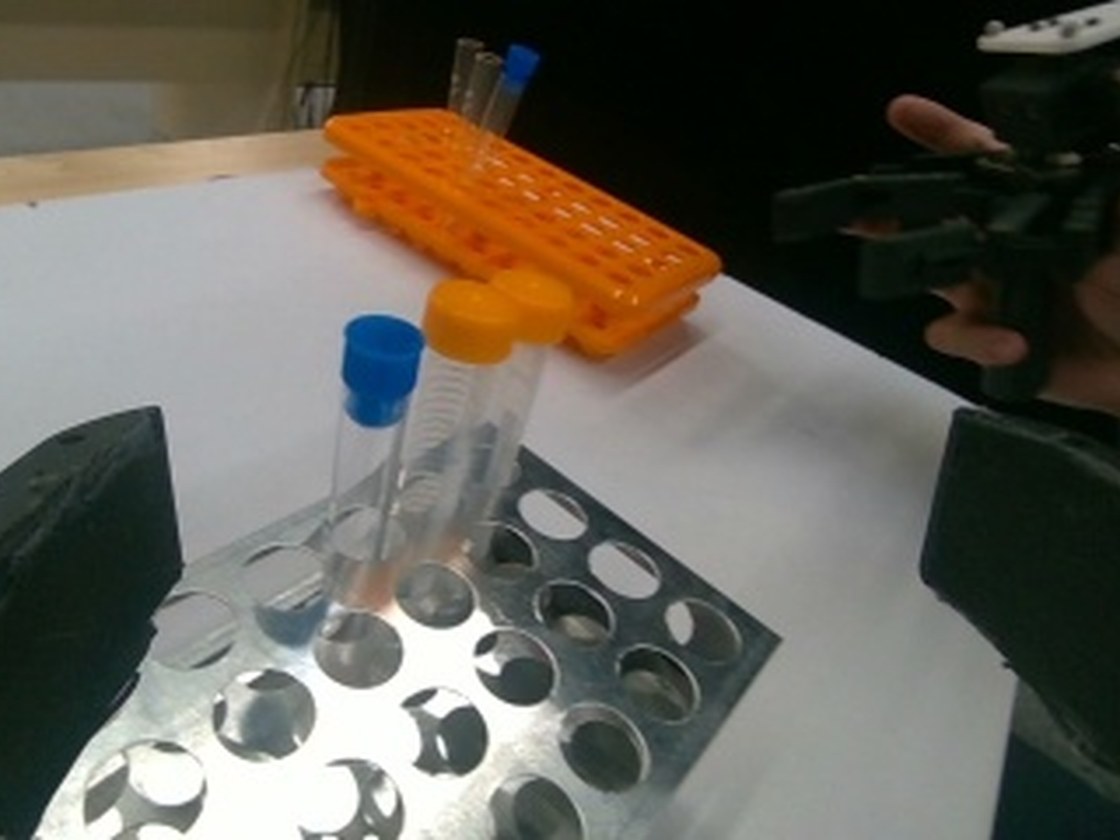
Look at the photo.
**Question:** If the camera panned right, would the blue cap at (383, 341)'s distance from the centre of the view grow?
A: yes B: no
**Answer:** A

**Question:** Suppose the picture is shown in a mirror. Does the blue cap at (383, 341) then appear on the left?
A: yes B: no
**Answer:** B

